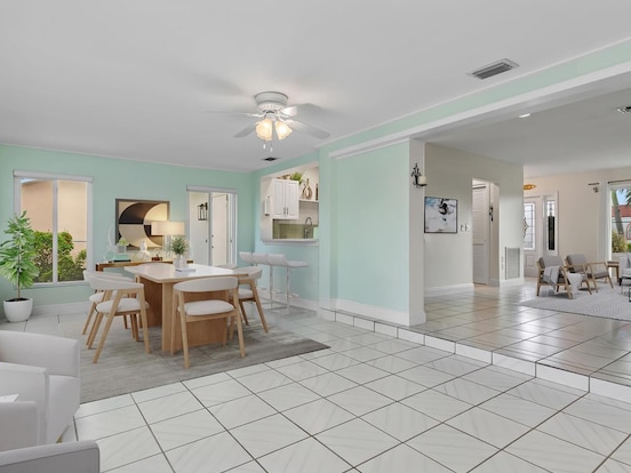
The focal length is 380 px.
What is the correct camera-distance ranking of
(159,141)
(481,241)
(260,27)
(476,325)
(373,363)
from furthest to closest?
(481,241), (159,141), (476,325), (373,363), (260,27)

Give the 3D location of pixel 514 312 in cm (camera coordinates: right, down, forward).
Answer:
(281, 107, 535)

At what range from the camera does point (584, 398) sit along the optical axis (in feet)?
9.30

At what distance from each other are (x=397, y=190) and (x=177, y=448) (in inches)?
141

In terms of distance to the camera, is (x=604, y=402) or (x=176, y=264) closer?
(x=604, y=402)

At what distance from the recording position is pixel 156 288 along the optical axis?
16.5ft

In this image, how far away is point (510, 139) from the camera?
19.6ft

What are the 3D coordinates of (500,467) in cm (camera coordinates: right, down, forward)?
(96, 120, 196)

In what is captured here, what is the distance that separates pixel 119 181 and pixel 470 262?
6607 millimetres

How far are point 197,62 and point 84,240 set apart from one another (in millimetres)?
4653

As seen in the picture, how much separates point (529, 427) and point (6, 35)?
437 cm

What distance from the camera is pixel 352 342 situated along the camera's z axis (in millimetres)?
4320

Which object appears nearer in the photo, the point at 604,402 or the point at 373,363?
the point at 604,402

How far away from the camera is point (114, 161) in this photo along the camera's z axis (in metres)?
6.57

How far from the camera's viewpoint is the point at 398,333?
4.46 m

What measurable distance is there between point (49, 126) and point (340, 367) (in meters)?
4.59

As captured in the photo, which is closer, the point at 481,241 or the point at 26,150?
the point at 26,150

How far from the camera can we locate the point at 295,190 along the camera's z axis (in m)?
7.73

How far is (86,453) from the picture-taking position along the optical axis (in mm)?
1223

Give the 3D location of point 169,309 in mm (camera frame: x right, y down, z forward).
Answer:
(-1518, 757, 3981)

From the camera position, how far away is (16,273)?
5.18 m

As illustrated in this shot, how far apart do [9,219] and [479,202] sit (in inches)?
341

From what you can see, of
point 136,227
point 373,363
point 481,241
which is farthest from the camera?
point 481,241
